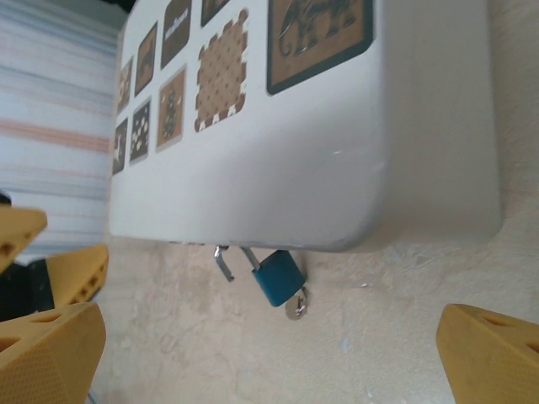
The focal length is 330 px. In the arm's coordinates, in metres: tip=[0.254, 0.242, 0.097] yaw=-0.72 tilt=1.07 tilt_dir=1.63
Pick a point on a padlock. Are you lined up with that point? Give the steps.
Padlock: pixel (278, 277)
Where the gripper would land if it went straight down: (422, 302)
Error right in the image: about -0.071 m
Error up in the image: about 0.010 m
Image right, in the arm's axes = (cos(yaw), sin(yaw)) = (cos(-0.72), sin(-0.72)) = (0.752, -0.659)
Image up, in the arm's axes = (-sin(yaw), cos(yaw)) = (0.659, 0.752)
Move = error right * image right + error up * image up = -0.071 * (0.752, -0.659) + 0.010 * (0.659, 0.752) = (-0.047, 0.054) m
New position = tip + move = (0.254, 0.242) + (-0.047, 0.054) = (0.207, 0.296) m
Length of the move = sqrt((-0.047)^2 + 0.054^2) = 0.072 m
Lined up (within 0.02 m)? 0.072 >= 0.02, so no
